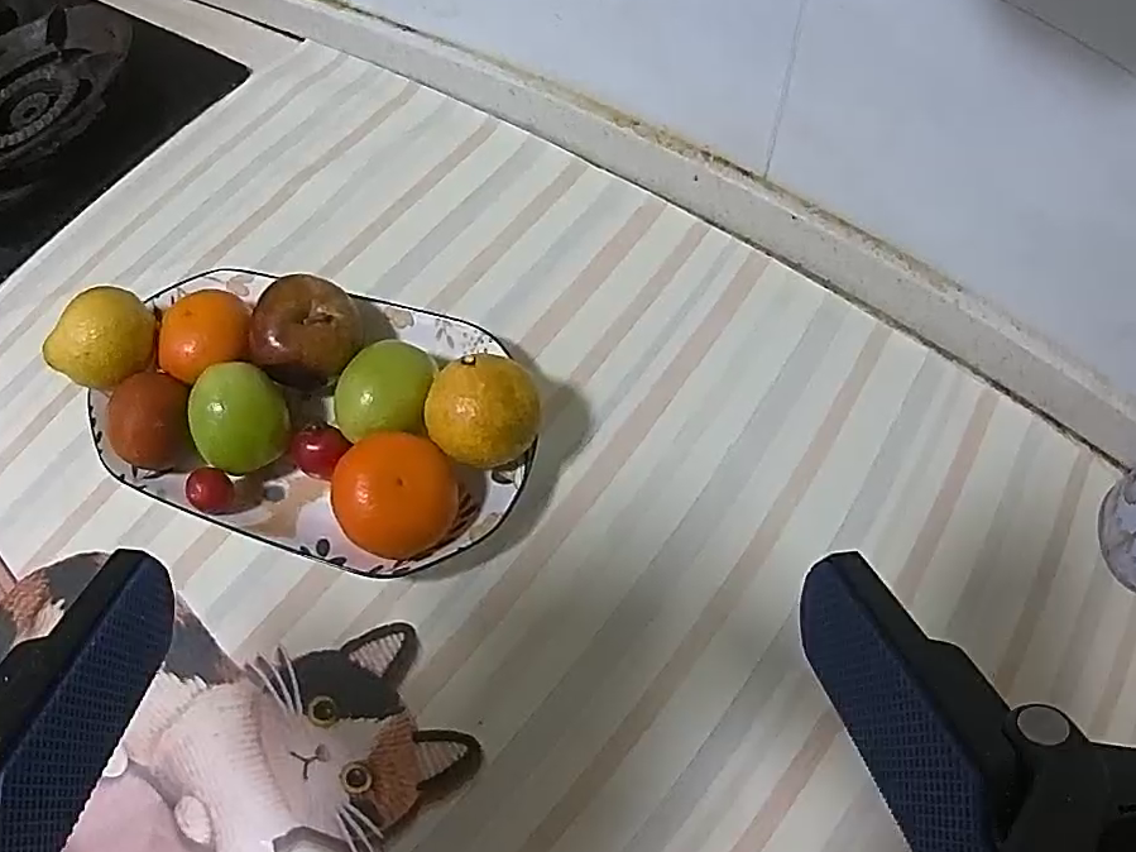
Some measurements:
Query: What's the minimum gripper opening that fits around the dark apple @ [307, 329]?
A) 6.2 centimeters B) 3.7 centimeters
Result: A
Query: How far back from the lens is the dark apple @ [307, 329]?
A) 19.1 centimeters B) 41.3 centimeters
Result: B
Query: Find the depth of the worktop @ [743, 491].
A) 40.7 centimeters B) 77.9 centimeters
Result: A
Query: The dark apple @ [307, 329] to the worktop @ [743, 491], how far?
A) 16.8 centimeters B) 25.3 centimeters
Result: B
